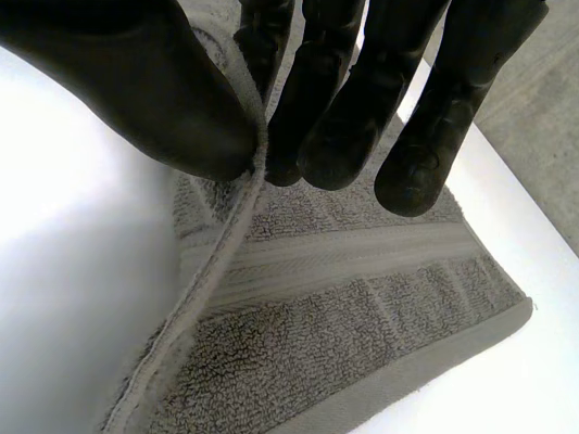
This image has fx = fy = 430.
Q1. Locate the towel and estimate the distance from the camera (inches).
A1. [353, 329], 9.4 in

Q2. How far from the camera would you say the spot at [518, 152] is?
A2. Roughly 24.9 in.

